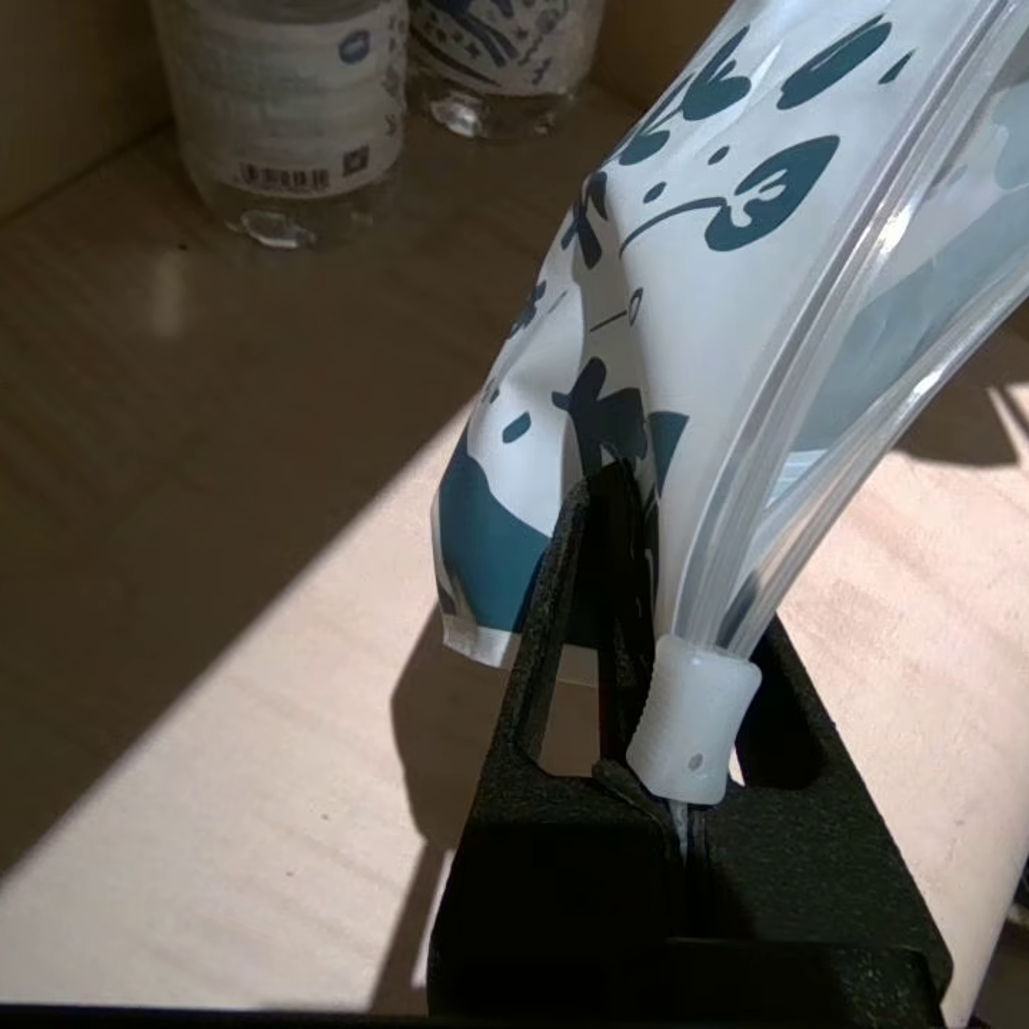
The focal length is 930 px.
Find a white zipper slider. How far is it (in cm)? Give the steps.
Position in the image: (691, 716)
Edge pixels: (665, 798), (711, 651)
Size in the image = √((711 - 665)² + (798 - 651)²) = 154 px
Actual size ≈ 1.4 cm
Distance = focal length · actual size / size in the image = 930 · 1.4 / 154 = 8.5 cm
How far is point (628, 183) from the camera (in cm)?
13.2
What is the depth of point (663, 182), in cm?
12.5
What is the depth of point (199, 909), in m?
0.200
